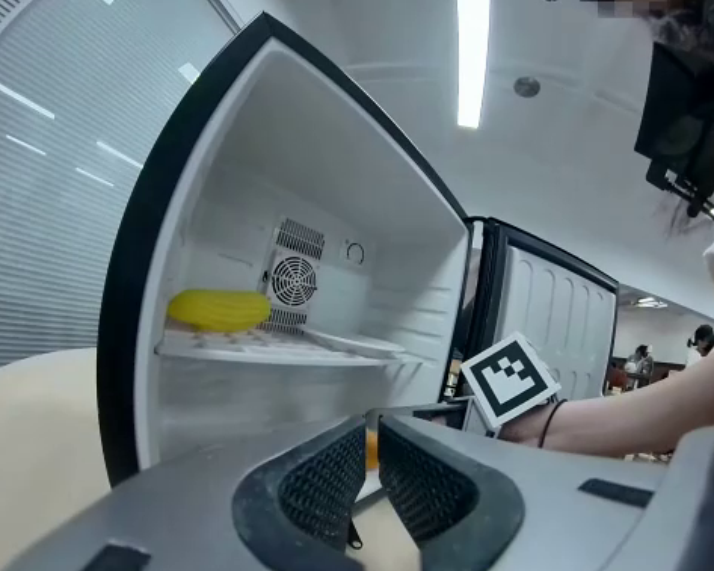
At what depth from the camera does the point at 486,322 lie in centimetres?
31.0

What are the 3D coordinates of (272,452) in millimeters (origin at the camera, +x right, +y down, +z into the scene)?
(-31, 58, 66)

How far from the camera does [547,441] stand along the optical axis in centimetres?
14.6

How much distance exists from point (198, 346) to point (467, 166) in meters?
3.24

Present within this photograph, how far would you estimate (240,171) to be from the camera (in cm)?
27.9

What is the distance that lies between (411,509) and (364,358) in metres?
0.21

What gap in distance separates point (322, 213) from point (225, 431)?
15.04 inches

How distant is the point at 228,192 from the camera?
288mm

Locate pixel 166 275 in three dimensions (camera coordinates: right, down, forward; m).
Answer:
(-0.110, -0.007, 0.112)

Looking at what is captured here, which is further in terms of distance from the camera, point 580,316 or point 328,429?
point 580,316

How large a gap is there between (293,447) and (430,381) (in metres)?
0.32

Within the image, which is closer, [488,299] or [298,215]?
[488,299]

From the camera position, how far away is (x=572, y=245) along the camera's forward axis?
6.540 feet

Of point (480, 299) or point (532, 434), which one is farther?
point (480, 299)

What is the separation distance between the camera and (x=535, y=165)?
2.21 metres

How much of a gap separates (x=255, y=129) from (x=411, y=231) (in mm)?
284

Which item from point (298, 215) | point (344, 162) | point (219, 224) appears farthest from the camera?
point (298, 215)

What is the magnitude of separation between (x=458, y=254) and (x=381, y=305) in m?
0.17

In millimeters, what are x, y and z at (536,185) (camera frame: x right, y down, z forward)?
(2143, -1257, 2197)

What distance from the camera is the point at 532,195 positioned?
2218 millimetres

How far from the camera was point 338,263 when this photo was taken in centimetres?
43.2

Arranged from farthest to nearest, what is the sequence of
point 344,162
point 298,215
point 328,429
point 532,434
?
point 298,215 > point 344,162 > point 532,434 > point 328,429

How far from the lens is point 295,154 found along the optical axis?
24.4 cm
